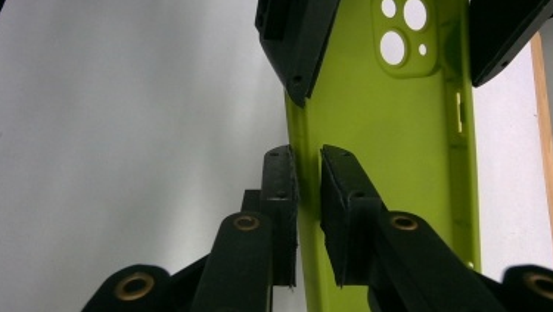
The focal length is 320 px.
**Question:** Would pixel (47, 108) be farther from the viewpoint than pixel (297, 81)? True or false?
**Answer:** true

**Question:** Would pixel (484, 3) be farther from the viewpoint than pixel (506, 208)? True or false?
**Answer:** false

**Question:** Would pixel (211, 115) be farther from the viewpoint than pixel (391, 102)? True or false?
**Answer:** true

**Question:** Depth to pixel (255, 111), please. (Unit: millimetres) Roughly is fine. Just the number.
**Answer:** 192

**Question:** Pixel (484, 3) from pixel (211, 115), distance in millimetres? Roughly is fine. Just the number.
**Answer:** 133

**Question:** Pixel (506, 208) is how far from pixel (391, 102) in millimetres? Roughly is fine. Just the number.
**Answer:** 291

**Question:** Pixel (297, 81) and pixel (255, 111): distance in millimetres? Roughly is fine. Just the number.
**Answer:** 117

